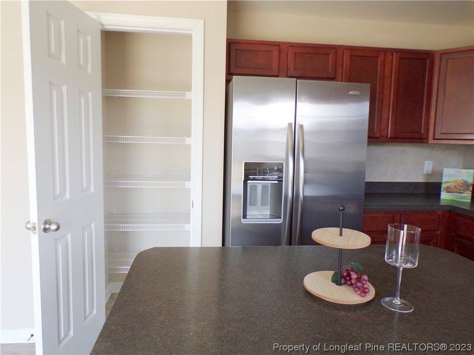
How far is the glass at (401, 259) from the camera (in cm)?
84.9
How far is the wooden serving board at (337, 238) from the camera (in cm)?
93.3
